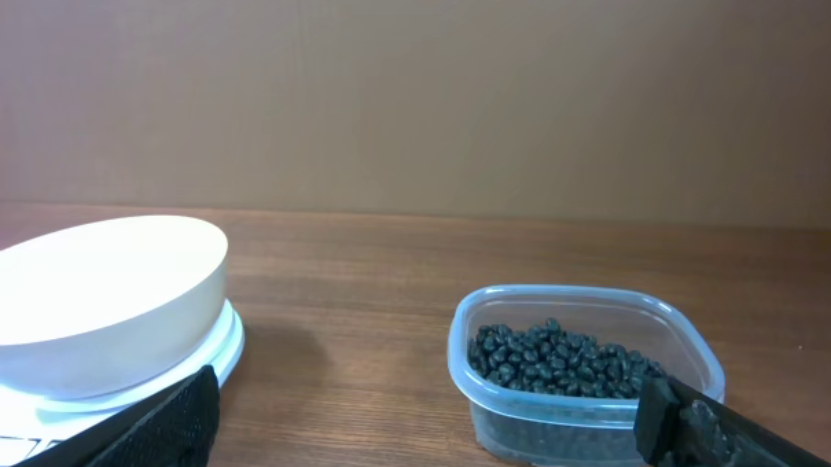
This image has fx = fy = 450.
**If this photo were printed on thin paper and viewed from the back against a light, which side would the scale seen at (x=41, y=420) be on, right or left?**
Right.

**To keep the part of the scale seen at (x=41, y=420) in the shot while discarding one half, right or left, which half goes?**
Right.

